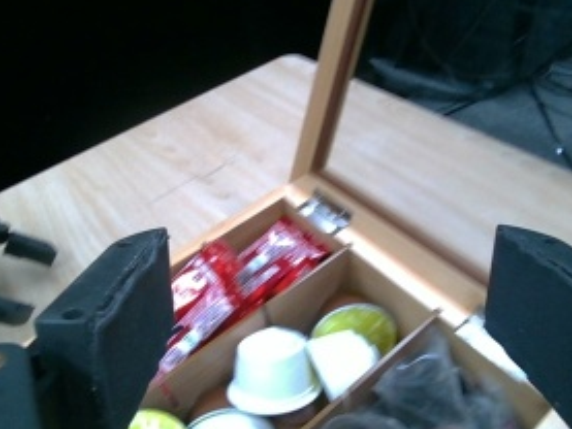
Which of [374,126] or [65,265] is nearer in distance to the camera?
[374,126]

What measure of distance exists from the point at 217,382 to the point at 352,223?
13.0 cm

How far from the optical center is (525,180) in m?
0.245

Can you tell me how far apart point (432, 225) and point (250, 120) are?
0.336m

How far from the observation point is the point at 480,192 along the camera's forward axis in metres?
0.256

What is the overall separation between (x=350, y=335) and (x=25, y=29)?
120.9cm

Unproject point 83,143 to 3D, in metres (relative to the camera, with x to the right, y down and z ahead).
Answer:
(-0.601, -0.211, 1.338)

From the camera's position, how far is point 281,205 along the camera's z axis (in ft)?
1.083

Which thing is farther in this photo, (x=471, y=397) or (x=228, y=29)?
(x=228, y=29)

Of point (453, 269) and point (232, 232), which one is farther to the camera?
point (232, 232)

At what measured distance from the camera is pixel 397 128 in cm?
28.3

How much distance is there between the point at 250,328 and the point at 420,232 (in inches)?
4.53

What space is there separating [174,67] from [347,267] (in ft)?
4.057

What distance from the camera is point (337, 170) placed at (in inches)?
12.30

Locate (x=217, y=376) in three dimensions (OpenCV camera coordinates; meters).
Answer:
(-0.040, 0.096, 0.264)

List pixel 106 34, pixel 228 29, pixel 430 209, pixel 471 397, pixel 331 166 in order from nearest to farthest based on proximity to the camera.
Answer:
pixel 471 397 → pixel 430 209 → pixel 331 166 → pixel 106 34 → pixel 228 29

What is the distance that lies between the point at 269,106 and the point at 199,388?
389 millimetres

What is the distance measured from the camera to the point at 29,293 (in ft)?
1.292

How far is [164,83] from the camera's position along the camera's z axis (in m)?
1.375

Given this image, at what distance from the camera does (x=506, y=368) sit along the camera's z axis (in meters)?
0.220

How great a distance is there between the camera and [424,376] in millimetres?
218

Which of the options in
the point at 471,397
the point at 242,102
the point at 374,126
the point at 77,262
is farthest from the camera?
the point at 242,102

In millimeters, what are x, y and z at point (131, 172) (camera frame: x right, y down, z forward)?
(-173, -47, 504)
